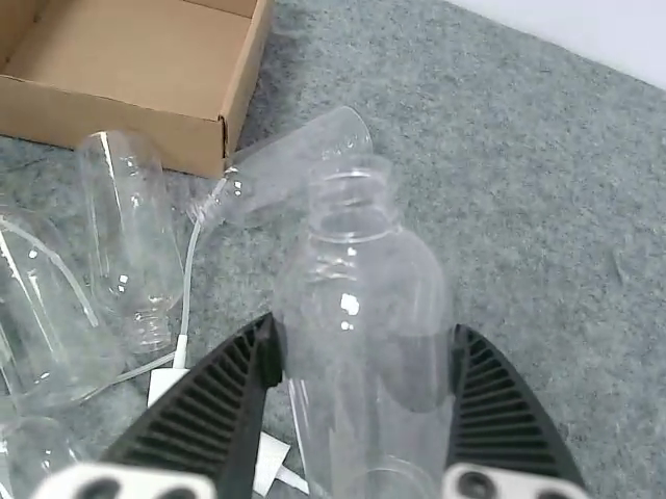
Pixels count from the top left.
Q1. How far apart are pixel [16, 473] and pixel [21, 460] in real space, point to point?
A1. Roughly 0.005 m.

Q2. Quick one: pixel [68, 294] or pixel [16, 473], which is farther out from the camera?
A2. Pixel [68, 294] is more distant.

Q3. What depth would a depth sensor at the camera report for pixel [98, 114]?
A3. I'd estimate 0.240 m.

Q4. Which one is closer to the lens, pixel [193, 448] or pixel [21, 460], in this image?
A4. pixel [193, 448]

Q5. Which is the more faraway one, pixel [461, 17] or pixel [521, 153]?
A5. I'd go with pixel [461, 17].

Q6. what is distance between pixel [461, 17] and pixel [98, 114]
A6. The distance is about 0.318 m.

